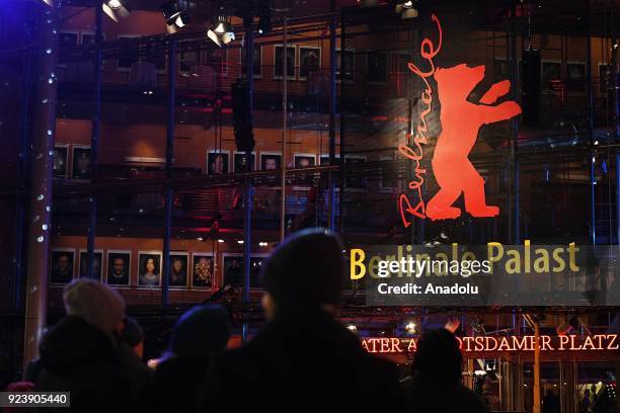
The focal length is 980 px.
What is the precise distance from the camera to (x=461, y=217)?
58.9ft

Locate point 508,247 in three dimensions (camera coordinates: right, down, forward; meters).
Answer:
(3.53, 0.73, 17.52)

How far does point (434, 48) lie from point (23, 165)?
10.3 m

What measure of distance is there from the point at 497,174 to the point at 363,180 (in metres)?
3.02

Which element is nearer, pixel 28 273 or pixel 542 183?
pixel 28 273

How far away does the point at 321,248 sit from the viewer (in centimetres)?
300

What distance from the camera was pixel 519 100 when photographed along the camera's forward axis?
18.3m

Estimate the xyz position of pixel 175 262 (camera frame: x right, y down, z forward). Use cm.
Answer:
(-368, 154, 2692)

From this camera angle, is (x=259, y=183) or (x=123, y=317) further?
(x=259, y=183)

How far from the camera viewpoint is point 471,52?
718 inches

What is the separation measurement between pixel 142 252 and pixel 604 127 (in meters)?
13.1

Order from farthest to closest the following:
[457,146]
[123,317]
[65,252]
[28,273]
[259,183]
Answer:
[65,252] → [259,183] → [457,146] → [28,273] → [123,317]

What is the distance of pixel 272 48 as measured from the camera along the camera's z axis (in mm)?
26109

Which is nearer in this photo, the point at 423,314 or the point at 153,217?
the point at 423,314

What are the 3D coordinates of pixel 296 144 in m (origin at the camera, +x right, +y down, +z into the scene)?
(-0.36, -1.63, 25.75)

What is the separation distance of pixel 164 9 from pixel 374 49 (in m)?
4.49

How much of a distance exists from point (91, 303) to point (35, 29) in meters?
20.0

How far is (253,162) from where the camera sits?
2525 cm

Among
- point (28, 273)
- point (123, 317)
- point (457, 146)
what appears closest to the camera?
point (123, 317)

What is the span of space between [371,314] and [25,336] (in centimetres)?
889

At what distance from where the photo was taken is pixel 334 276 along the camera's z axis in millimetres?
3025

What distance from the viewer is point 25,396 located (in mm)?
6012

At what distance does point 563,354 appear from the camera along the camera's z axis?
1962 centimetres
